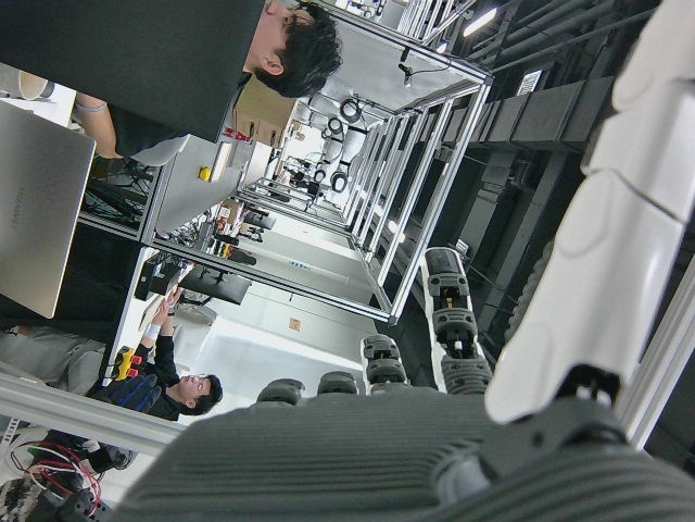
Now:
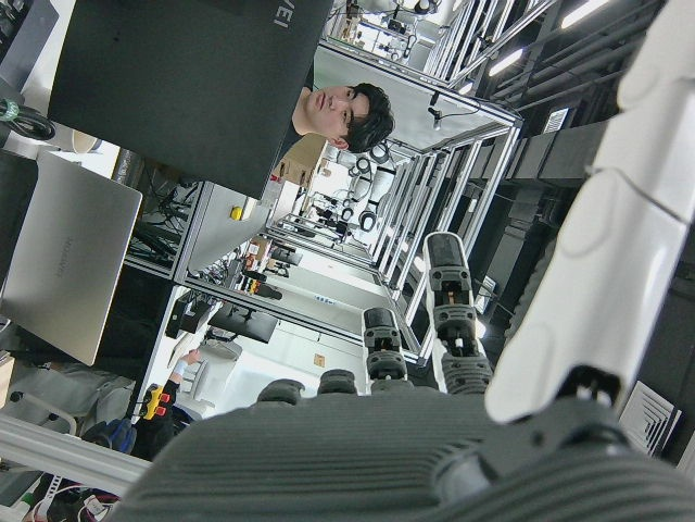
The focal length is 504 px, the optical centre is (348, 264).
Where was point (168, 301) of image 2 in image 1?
[136, 263]
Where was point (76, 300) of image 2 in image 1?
[32, 252]
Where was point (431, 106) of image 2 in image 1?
[401, 62]
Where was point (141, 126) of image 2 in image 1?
[89, 65]
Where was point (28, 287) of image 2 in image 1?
out of view
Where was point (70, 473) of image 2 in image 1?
[26, 415]
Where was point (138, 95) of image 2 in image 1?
[85, 32]
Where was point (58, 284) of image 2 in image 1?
[12, 236]
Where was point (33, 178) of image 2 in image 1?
out of view
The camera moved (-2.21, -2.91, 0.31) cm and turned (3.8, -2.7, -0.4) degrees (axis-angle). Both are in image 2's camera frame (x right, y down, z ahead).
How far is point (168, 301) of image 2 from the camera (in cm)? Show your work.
Match in image 1: (136, 263)
Lens distortion: small
Without the rotation = (136, 263) rotated by (-3.8, 2.7, 0.4) degrees = (163, 295)
Disparity in y = 295 - 301 = -6 px, too small to triangulate
Estimated depth ≈ 226.6 cm
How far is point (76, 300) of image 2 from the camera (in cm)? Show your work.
Match in image 1: (32, 252)
Lens distortion: small
Without the rotation = (32, 252) rotated by (-3.8, 2.7, 0.4) degrees = (64, 283)
Disparity in y = 283 - 300 = -17 px
Pixels from centre = 283 - 264 = 19 px
Depth = (focal length * move down - pixels from centre * move ahead) / disparity = (504 * (-2.91) - 19 * 0.31) / (-17) = (-1466.64 - 5.89) / (-17) = -1472.53 / (-17) = 86.6 cm
